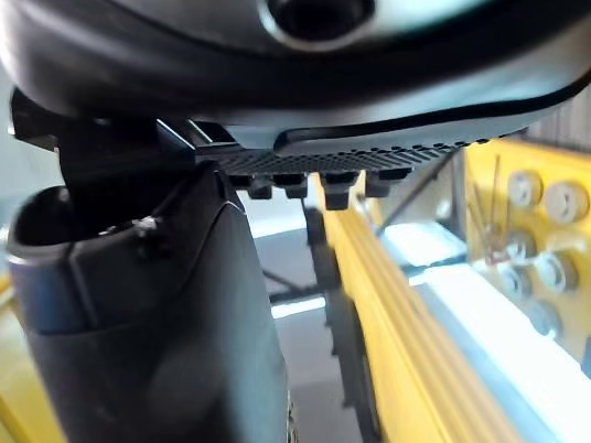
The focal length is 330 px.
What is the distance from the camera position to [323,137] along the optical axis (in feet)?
0.232

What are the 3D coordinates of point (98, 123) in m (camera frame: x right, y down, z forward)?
(-0.037, -0.018, 0.061)

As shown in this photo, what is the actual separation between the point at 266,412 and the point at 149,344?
0.041m

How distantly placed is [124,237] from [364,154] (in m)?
0.059

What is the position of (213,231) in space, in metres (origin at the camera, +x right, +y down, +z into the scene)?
(-0.017, 0.002, 0.069)

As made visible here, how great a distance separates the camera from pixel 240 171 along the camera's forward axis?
0.097 m

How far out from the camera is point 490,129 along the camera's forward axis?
0.235ft

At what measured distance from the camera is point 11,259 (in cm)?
5.0

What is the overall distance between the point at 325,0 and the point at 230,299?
5.6 centimetres

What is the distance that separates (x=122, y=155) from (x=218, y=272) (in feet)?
0.094

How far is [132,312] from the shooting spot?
51mm

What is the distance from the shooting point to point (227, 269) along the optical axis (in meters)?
0.073

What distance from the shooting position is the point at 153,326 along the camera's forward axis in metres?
0.053

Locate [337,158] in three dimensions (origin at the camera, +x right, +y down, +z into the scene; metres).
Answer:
(0.011, -0.016, 0.086)

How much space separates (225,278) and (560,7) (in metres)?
0.072

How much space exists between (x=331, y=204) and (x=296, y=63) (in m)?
0.087

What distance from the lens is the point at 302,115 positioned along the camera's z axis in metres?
0.061

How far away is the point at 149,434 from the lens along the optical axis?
0.184ft

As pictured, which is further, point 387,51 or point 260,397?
point 260,397

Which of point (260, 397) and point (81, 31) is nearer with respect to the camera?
point (81, 31)

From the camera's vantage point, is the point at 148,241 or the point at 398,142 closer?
the point at 148,241
